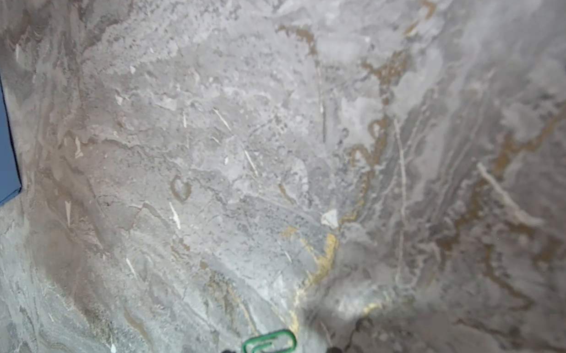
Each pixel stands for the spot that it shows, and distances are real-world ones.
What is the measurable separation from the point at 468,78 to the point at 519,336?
0.059m

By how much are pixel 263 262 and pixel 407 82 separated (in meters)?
0.075

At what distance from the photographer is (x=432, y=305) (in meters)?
0.081

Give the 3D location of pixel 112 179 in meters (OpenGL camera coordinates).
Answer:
(-0.099, -0.002, -0.179)

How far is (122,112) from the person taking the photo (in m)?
0.166

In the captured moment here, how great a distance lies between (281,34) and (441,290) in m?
0.087

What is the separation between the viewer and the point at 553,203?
0.066 metres

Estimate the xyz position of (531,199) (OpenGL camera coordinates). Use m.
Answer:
(0.056, -0.005, -0.068)

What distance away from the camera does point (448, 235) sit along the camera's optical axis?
0.078 metres

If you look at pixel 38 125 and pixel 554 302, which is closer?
pixel 554 302

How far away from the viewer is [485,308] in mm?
75

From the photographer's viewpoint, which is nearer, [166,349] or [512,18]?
[512,18]

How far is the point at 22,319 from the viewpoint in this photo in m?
0.323

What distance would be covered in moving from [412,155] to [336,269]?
0.041 meters

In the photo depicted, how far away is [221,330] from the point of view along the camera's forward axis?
13.3cm

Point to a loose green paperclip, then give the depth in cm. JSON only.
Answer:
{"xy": [270, 344], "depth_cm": 11.7}

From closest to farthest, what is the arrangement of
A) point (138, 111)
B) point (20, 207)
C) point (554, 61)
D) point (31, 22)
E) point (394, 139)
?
point (554, 61), point (394, 139), point (138, 111), point (31, 22), point (20, 207)

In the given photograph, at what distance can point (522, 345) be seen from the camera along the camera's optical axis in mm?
71
